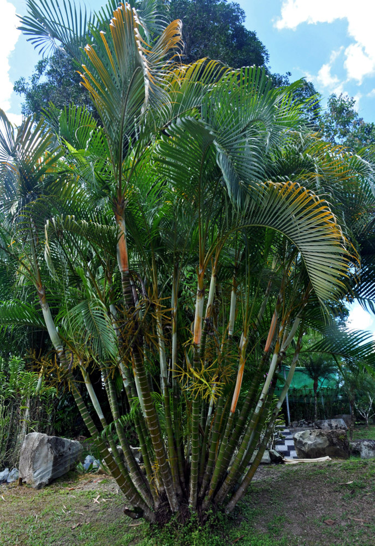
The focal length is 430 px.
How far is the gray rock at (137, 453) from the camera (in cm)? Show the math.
Endpoints: (135, 447), (140, 463)
True size ≈ 25.0 cm
Apparent size = √((140 - 135)² + (463 - 447)²) = 17 px
Depth = focal length × true size / apparent size = 430 × 25.0 / 17 = 632.4 cm
